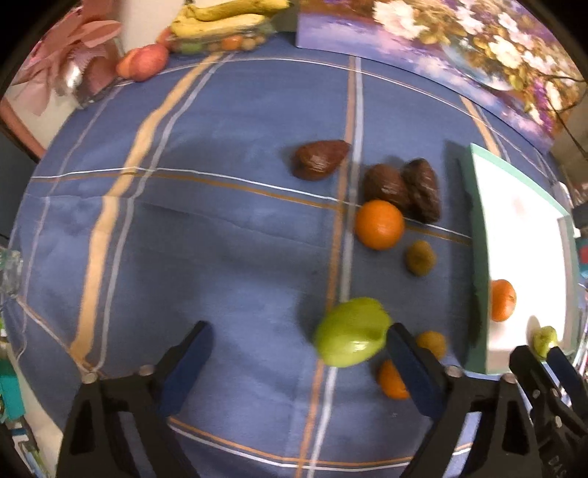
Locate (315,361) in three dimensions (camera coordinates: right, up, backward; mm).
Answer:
(13, -72, -145)

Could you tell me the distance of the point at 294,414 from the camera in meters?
0.134

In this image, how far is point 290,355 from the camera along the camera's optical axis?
14.6 centimetres

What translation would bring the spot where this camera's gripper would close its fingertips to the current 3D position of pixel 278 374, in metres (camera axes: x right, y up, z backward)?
(-0.013, -0.046, -0.011)

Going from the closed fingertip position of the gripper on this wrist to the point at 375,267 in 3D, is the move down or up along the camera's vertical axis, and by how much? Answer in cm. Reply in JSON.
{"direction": "up", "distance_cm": 2.8}

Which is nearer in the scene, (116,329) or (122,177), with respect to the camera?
(116,329)

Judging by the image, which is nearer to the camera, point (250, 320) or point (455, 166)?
point (250, 320)

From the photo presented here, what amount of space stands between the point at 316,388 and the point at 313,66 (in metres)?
0.364

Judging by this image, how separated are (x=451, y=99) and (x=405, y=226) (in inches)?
11.13

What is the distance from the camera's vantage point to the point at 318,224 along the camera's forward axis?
170 millimetres

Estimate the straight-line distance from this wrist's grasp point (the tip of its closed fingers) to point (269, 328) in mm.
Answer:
31

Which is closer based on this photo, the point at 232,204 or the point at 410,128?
the point at 232,204

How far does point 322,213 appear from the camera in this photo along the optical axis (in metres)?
0.172

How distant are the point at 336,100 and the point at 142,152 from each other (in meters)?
0.223

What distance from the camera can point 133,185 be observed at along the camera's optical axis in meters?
0.175

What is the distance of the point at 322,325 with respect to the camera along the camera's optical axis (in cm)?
13.1

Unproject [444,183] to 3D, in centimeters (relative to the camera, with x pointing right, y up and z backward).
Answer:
(14.9, 7.6, -18.4)

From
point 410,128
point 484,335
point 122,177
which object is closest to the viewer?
point 484,335

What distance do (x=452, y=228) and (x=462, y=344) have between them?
10.7 centimetres

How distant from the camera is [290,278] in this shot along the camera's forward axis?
0.523 ft

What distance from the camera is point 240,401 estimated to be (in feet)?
0.444

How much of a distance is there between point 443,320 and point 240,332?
0.161 meters

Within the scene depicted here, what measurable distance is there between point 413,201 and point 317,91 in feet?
0.561

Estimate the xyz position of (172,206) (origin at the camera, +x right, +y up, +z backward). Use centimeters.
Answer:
(-10.8, 4.4, -17.0)

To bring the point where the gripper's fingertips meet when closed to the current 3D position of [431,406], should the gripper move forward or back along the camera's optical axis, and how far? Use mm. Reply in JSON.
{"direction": "back", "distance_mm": 73}

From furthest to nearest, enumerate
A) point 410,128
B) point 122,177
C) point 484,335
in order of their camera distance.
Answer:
point 410,128
point 122,177
point 484,335

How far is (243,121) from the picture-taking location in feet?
0.636
